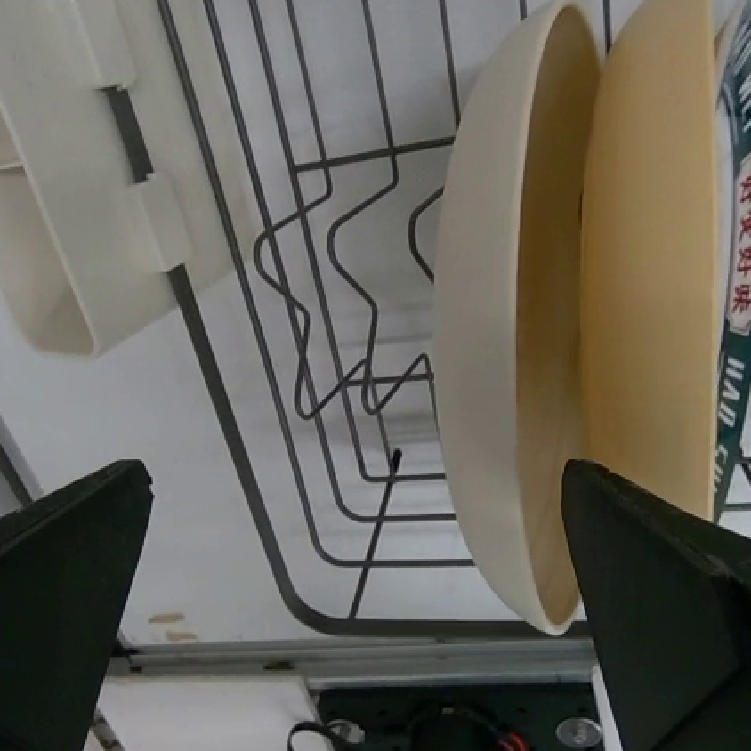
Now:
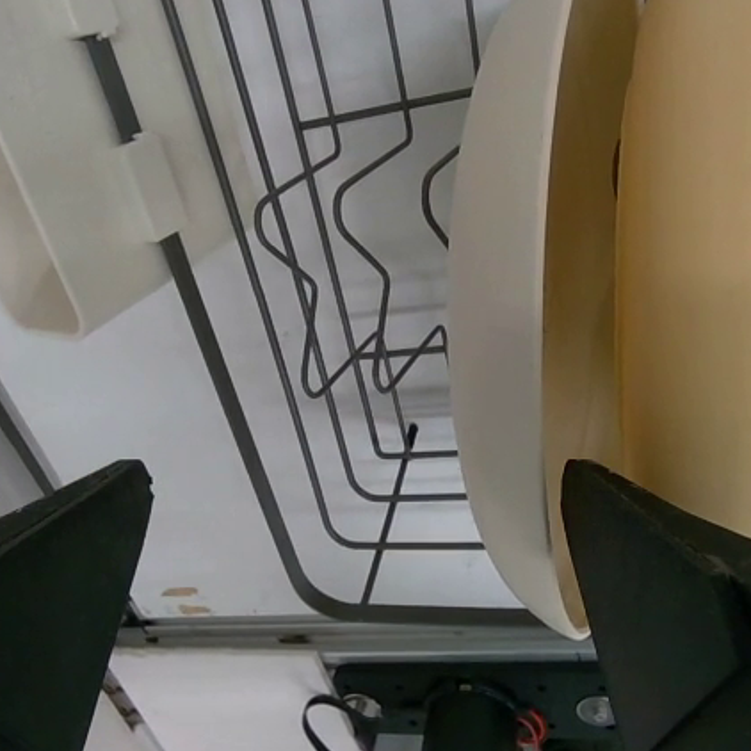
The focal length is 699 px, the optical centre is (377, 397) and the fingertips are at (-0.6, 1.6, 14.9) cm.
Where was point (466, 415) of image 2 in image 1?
[452, 428]
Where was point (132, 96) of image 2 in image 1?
[146, 141]
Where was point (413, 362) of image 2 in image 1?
[398, 388]
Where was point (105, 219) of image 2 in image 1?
[119, 251]
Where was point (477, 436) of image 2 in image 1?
[463, 448]
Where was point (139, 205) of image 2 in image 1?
[150, 238]
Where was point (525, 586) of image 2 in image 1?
[513, 593]
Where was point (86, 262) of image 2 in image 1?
[101, 289]
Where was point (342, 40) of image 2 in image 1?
[334, 91]
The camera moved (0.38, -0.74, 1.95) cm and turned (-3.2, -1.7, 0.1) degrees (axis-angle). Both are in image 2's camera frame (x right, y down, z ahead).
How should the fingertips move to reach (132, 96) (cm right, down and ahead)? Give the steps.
In image 1: (146, 141)
Lens distortion: small
Corrected for the turn = (146, 141) rotated by (3.2, 1.7, -0.1) degrees = (163, 99)
Shift in x = 163 - 132 = 31 px
Pixels from centre = 163 - 377 = -214 px
Depth = (focal length · move right - pixels from centre · move ahead) / shift = (699 · 0.38 - (-214) · 1.95) / 31 = (265.62 - (-417.3)) / 31 = 682.92 / 31 = 22.0 cm
Right of the camera ≈ -7.8 cm
Down from the camera ≈ -9.6 cm
Offset = (right, down, depth) - fingertips = (-7.8, -9.6, 22.0) - (-0.6, 1.6, 14.9) = (-7.2, -11.2, 7.1) cm
Between the fingers? no
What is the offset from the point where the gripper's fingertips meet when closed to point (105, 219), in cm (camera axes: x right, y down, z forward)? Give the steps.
In image 1: (119, 251)
Lens distortion: small
Corrected for the turn = (119, 251) rotated by (3.2, 1.7, -0.1) degrees = (139, 212)
Shift in x = 139 - 105 = 34 px
Pixels from centre = 139 - 377 = -238 px
Depth = (focal length · move right - pixels from centre · move ahead) / shift = (699 · 0.38 - (-238) · 1.95) / 34 = (265.62 - (-464.1)) / 34 = 729.72 / 34 = 21.5 cm
Right of the camera = (x - centre x) · depth / focal length = (105 - 377) · 21.5 / 699 = -8.4 cm
Down from the camera = (y - centre y) · depth / focal length = (219 - 397) · 21.5 / 699 = -5.5 cm
Offset = (right, down, depth) - fingertips = (-8.4, -5.5, 21.5) - (-0.6, 1.6, 14.9) = (-7.8, -7.1, 6.6) cm
Between the fingers? no
